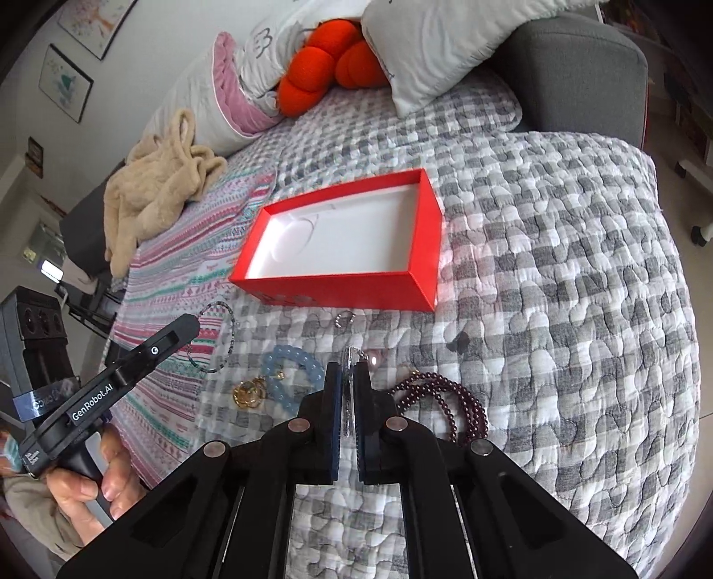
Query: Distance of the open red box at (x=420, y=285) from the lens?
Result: 163 mm
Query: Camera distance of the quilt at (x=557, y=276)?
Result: 152 mm
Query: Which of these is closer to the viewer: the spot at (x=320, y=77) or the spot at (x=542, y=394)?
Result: the spot at (x=542, y=394)
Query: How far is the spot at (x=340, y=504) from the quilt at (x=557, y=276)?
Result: 224 mm
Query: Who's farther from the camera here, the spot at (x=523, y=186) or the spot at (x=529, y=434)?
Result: the spot at (x=523, y=186)
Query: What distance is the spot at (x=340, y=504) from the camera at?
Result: 156 mm
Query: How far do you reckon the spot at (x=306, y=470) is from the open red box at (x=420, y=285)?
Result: 127 mm
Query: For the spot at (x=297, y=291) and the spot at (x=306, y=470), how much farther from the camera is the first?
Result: 163 mm
